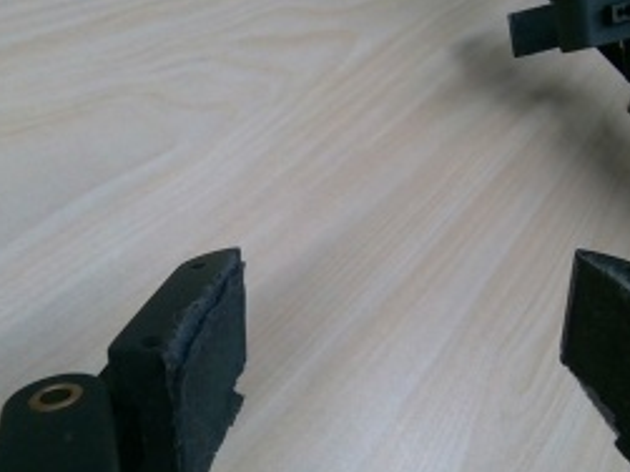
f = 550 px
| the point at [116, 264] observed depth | 17.1 cm |
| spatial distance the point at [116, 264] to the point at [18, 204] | 3.3 cm |
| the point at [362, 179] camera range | 23.2 cm |
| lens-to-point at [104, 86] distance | 20.2 cm |
